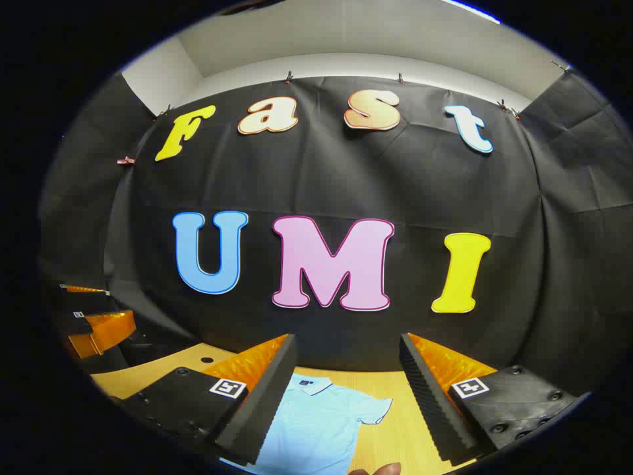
In this image, the depth of the collar located at x=314, y=384 is roughly 54.3 cm.
Point x=260, y=183 lies at roughly 68.5 cm from the camera.
Comparing how far point x=204, y=231 and point x=421, y=221 are from the camera, the nearer is point x=421, y=221.
